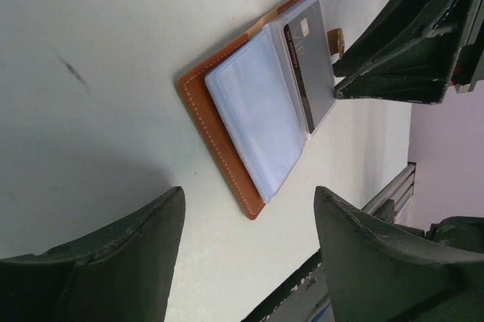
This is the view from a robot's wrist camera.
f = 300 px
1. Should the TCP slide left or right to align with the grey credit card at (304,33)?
Right, that's it.
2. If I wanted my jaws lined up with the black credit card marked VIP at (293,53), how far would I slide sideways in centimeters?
3.0 cm to the right, roughly.
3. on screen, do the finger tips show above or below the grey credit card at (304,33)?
In the picture, the finger tips are below the grey credit card at (304,33).
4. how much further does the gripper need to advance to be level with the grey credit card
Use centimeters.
11.8 cm from the fingertips.
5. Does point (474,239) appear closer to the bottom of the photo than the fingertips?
Yes.
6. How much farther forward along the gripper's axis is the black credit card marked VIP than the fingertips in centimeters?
10.0 cm ahead.
